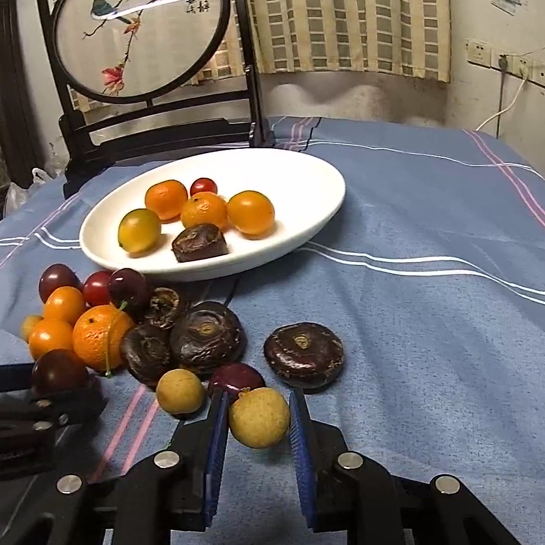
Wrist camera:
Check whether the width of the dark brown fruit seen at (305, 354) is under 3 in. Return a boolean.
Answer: true
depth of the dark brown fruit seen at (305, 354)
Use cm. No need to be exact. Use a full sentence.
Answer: The distance from the camera to the dark brown fruit seen at (305, 354) is 16 cm.
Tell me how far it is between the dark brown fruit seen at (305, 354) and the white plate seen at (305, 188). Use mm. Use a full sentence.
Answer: The 3D distance between the dark brown fruit seen at (305, 354) and the white plate seen at (305, 188) comes to 213 mm.
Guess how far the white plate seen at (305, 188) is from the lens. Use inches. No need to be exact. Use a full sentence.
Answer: From where the picture was taken, the white plate seen at (305, 188) is about 12 in away.
